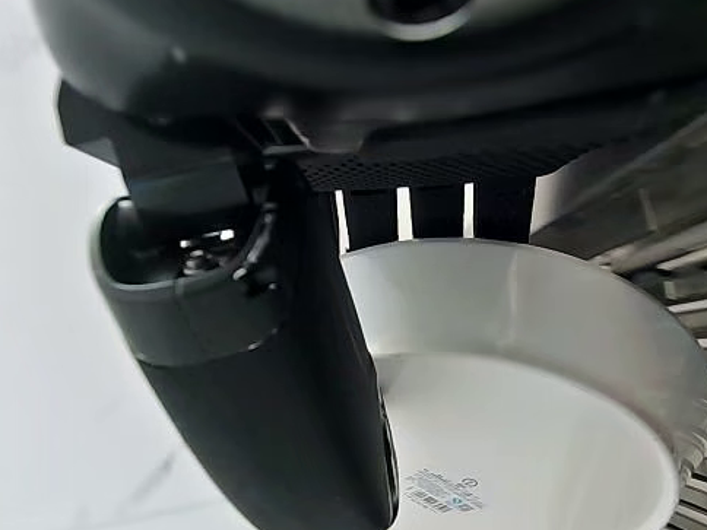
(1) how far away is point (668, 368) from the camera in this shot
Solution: roughly 11.5 centimetres
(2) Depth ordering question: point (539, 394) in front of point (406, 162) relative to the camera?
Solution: nope
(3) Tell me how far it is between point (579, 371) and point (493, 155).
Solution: roughly 6.5 centimetres
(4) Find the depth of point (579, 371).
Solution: roughly 10.7 centimetres
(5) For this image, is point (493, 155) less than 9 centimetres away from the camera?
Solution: yep
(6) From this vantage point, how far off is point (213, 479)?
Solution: roughly 7.7 centimetres
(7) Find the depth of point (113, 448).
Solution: roughly 47.5 centimetres
